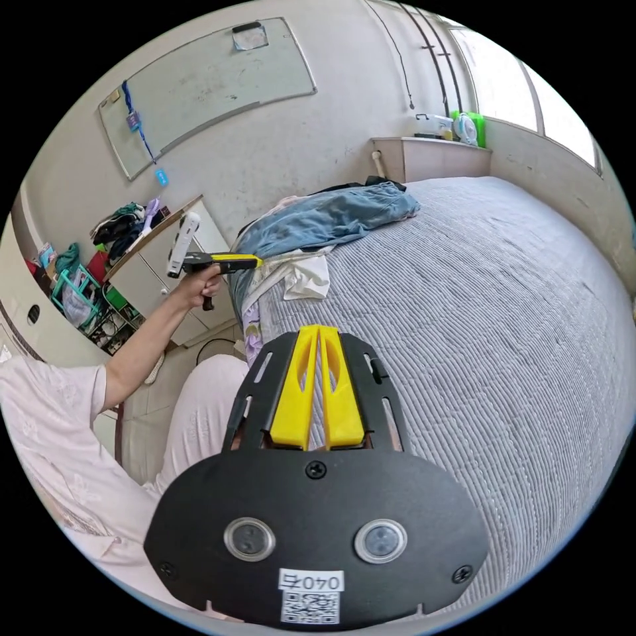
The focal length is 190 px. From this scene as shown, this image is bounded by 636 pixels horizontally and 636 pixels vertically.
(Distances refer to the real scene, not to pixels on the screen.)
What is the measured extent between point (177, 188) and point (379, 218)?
1343mm

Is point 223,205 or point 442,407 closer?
point 442,407

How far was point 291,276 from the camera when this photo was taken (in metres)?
0.431

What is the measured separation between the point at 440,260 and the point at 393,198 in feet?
0.905

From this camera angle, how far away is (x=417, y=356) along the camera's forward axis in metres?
0.240

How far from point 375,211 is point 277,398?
569 mm

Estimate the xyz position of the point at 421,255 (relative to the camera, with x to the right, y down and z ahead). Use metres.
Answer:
(0.239, -0.160, 0.369)

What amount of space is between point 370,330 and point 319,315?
10.3 centimetres

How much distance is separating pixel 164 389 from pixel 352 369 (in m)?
1.572

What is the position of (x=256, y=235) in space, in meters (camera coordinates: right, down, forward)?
(-0.182, -0.273, 0.511)

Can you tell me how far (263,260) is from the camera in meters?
0.460

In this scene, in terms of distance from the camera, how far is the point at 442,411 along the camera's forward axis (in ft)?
0.609

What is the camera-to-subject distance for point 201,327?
1181mm

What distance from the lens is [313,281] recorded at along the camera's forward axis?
0.391 meters

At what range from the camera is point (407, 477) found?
4.0 centimetres

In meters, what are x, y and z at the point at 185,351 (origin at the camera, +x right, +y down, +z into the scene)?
(-1.019, 0.201, 1.246)

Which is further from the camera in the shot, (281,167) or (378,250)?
(281,167)

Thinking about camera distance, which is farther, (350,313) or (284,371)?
(350,313)

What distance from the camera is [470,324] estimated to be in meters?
0.242

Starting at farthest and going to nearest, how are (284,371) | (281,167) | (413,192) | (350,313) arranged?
(281,167) → (413,192) → (350,313) → (284,371)

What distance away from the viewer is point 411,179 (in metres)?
0.928

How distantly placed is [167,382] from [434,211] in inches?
72.76

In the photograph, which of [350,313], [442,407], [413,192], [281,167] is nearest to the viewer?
[442,407]
